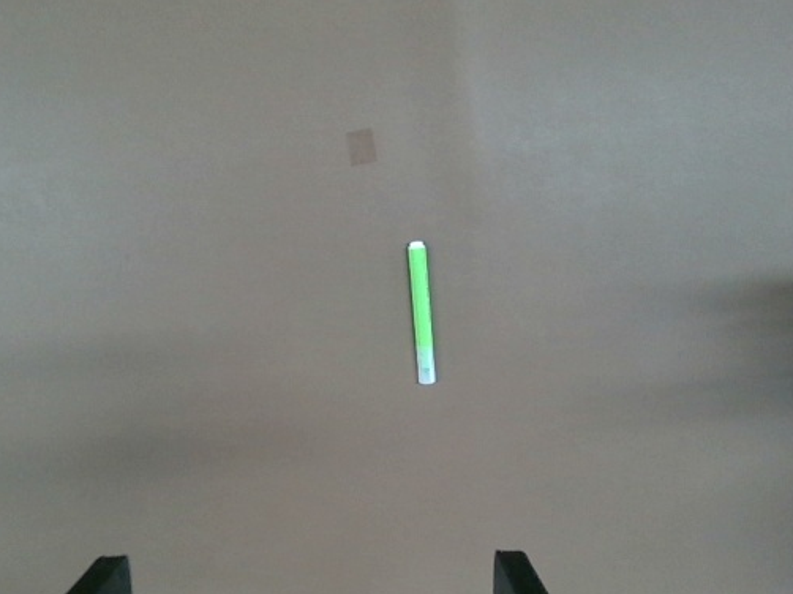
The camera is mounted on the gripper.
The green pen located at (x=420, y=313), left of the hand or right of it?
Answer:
Should be right.
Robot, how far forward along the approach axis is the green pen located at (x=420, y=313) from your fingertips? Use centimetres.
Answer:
Estimated 40.9 centimetres.
